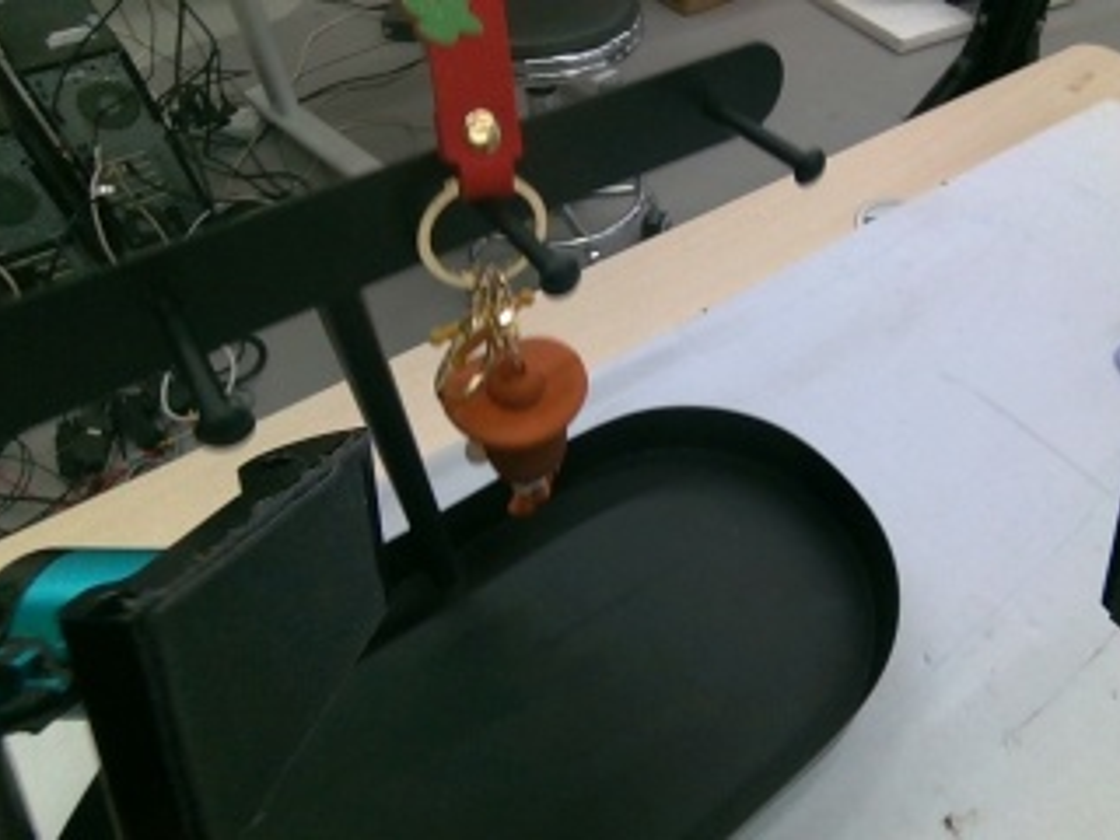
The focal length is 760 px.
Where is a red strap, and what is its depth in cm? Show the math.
Pixel: (470, 61)
Opposite edges: (435, 105), (511, 94)
Apparent size = √((511 - 435)² + (105 - 94)²) = 77 px
True size ≈ 1.6 cm
Distance = focal length · true size / apparent size = 760 · 1.6 / 77 = 15.8 cm
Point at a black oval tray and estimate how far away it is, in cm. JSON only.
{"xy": [603, 705], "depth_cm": 27.7}
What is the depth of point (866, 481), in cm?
34.6
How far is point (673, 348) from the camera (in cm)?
39.5
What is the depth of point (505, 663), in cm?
28.4
